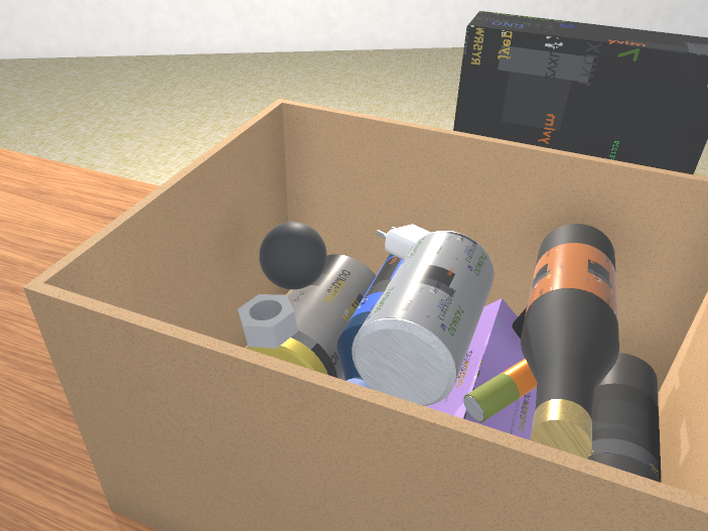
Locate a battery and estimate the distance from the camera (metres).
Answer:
(500, 392), 0.408 metres

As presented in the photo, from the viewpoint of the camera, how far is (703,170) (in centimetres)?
233.0

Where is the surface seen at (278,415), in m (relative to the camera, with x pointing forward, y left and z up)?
(0.307, 0.038, -0.076)

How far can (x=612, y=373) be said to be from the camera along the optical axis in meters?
0.51

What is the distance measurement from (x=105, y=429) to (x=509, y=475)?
10.31 inches

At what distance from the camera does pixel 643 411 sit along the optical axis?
0.47 meters

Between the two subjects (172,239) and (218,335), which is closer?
(172,239)

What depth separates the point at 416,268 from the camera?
1.303ft

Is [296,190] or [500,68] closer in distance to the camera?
[500,68]

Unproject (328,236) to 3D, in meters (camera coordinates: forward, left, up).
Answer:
(0.615, 0.026, 0.030)

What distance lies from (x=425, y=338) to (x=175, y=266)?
0.21 metres

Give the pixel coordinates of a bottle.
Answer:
(570,334)

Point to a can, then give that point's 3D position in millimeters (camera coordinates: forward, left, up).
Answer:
(425, 319), at (350, -41, -32)

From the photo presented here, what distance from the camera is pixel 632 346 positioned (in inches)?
21.66

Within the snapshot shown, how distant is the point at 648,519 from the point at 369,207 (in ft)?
1.25

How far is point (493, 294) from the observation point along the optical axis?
577mm

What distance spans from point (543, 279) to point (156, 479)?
0.30 metres

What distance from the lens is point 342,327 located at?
19.21 inches

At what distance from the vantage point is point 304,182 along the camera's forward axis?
58.8cm

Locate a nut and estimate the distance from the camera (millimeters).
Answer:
(269, 328), 435 millimeters

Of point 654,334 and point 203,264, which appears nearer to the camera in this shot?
point 203,264
